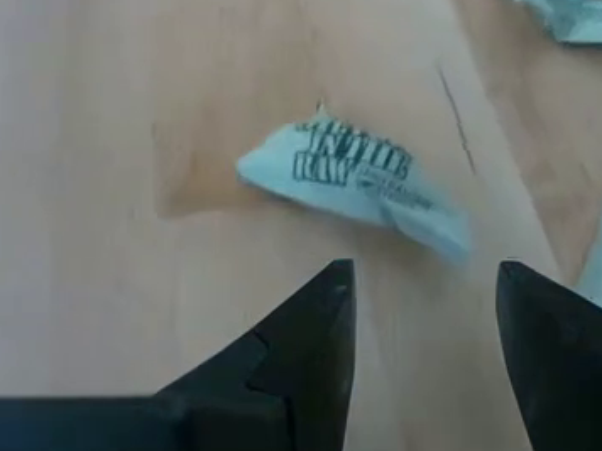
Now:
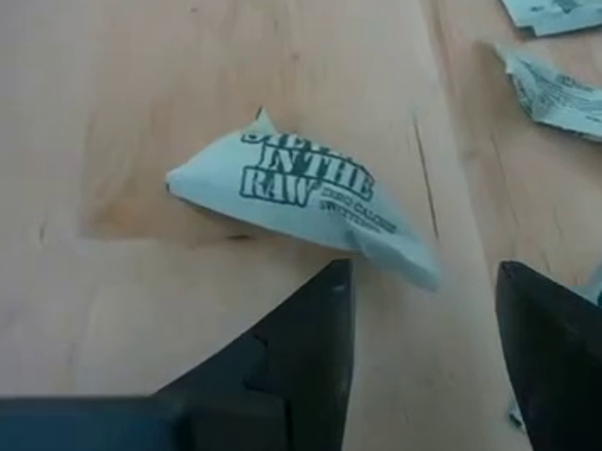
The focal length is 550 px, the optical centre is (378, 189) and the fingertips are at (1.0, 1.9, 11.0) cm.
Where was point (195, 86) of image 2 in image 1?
[235, 80]
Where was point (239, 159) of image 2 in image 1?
[292, 145]
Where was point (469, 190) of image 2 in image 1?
[499, 119]
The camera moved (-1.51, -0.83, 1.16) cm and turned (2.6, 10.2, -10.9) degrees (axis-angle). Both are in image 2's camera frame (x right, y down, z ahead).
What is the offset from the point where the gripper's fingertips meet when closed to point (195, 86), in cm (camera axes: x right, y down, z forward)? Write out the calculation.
In image 1: (235, 80)
Lens distortion: small
Corrected for the turn = (235, 80) rotated by (-2.6, -10.2, 10.9) degrees = (150, 64)
Shift in x = 150 − 195 = -45 px
Pixels from centre = 150 − 378 = -228 px
Depth = (focal length × move right − pixels from centre × move ahead) ÷ shift = (550 × (-1.51) − (-228) × 1.16) ÷ (-45) = (-830.5 − (-264.48)) ÷ (-45) = -566.02 ÷ (-45) = 12.6 cm
Right of the camera = (x − centre x) × depth ÷ focal length = (195 − 378) × 12.6 ÷ 550 = -4.2 cm
Down from the camera = (y − centre y) × depth ÷ focal length = (86 − 189) × 12.6 ÷ 550 = -2.4 cm
From the fingertips = (right, down, depth) − fingertips = (-4.2, -2.4, 12.6) − (1.0, 1.9, 11.0) = (-5.2, -4.3, 1.6) cm
Between the fingers? no
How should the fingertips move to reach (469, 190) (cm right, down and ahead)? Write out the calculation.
In image 1: (499, 119)
Lens distortion: small
Corrected for the turn = (499, 119) rotated by (-2.6, -10.2, 10.9) degrees = (408, 160)
Shift in x = 408 − 469 = -61 px
Pixels from centre = 408 − 378 = 30 px
Depth = (focal length × move right − pixels from centre × move ahead) ÷ shift = (550 × (-1.51) − 30 × 1.16) ÷ (-61) = (-830.5 − 34.8) ÷ (-61) = -865.3 ÷ (-61) = 14.2 cm
Right of the camera = (x − centre x) × depth ÷ focal length = (469 − 378) × 14.2 ÷ 550 = 2.3 cm
Down from the camera = (y − centre y) × depth ÷ focal length = (190 − 189) × 14.2 ÷ 550 = 0.0 cm
From the fingertips = (right, down, depth) − fingertips = (2.3, 0.0, 14.2) − (1.0, 1.9, 11.0) = (1.3, -1.9, 3.2) cm
Between the fingers? no
